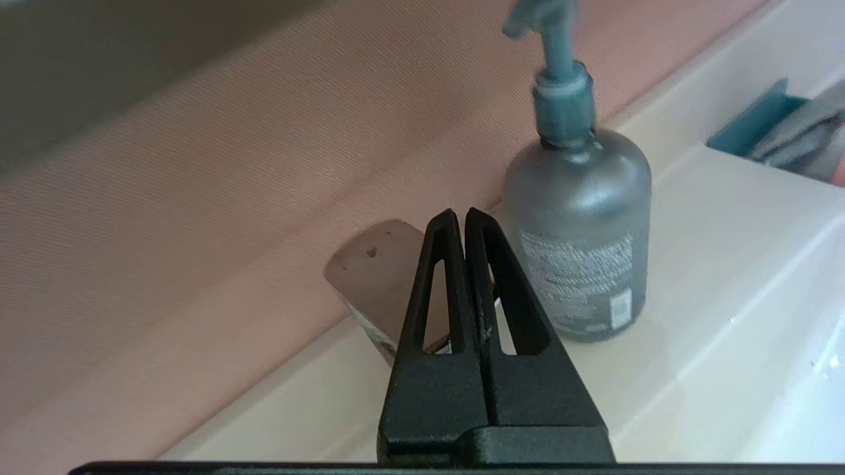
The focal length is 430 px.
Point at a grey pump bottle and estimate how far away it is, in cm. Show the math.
Location: (579, 173)
Edge pixels: (507, 171), (649, 170)
Size in pixels = sqrt((649 - 507)^2 + (171 - 170)^2) = 142 px
Physical size: about 6.9 cm
Distance from the camera = focal length * physical size / size in pixels = 430 * 6.9 / 142 = 20.9 cm
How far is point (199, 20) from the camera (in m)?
0.17
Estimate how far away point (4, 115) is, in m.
0.15
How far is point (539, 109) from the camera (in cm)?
19.4
